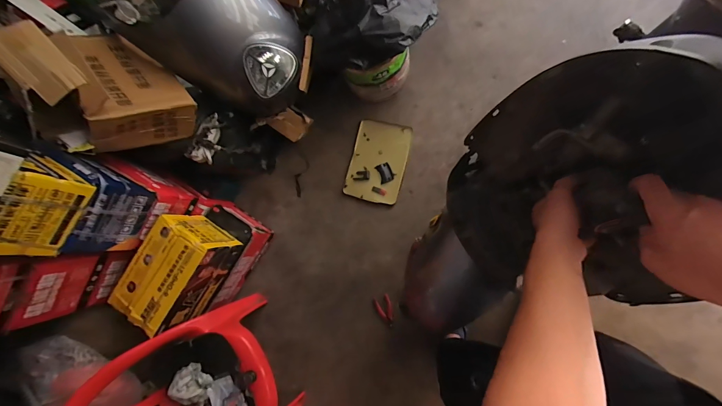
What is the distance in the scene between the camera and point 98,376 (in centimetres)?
90.1

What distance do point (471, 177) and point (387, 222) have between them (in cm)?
57.7

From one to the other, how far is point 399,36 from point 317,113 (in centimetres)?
44.3

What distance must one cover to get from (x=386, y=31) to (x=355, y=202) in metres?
0.61

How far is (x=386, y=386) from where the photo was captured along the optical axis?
1284 millimetres

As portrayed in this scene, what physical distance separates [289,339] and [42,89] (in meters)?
1.06

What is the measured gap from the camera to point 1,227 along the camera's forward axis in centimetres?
71.4

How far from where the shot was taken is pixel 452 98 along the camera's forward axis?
1.29 m

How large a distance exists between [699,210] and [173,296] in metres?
1.15

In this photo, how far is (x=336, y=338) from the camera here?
4.375 ft

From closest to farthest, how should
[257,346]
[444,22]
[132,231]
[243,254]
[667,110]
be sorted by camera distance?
[667,110] → [132,231] → [257,346] → [243,254] → [444,22]

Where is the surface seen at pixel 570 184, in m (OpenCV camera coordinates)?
(0.276, -0.025, 0.447)

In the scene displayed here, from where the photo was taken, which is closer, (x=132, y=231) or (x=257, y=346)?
(x=132, y=231)

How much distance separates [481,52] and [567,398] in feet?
4.16

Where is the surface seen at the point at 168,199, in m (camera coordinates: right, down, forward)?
(-0.620, -0.011, 1.093)

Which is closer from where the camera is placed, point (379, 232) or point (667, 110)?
point (667, 110)

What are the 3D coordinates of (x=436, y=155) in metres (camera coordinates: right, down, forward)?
(0.283, -0.180, 1.276)

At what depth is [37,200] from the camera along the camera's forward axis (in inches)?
28.97

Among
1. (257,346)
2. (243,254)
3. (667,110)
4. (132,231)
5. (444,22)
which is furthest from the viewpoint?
(444,22)

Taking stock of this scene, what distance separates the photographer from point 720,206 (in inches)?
11.88

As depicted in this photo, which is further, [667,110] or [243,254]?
[243,254]

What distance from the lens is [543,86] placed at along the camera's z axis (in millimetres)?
416

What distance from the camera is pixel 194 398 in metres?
1.03
